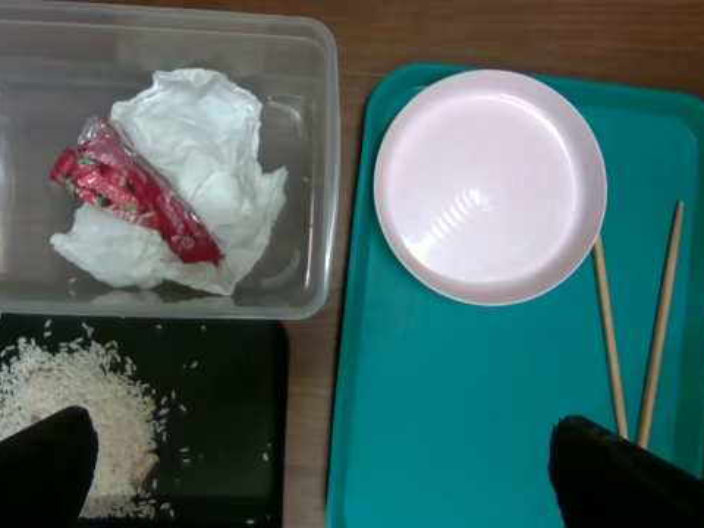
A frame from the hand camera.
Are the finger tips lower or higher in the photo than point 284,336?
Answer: Lower.
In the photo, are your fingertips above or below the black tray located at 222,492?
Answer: Above.
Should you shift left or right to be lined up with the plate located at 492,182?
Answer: Right.
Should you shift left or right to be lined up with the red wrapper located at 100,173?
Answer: Left.
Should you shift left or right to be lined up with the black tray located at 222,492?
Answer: Left.
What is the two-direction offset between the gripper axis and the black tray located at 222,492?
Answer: 8.3cm left, 26.0cm down.
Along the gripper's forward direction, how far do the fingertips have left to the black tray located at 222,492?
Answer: 19.2cm.
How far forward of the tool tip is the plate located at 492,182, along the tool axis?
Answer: 31.2cm.
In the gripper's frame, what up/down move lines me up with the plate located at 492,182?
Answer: 3.9cm down.
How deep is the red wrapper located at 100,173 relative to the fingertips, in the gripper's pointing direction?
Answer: 26.8cm.
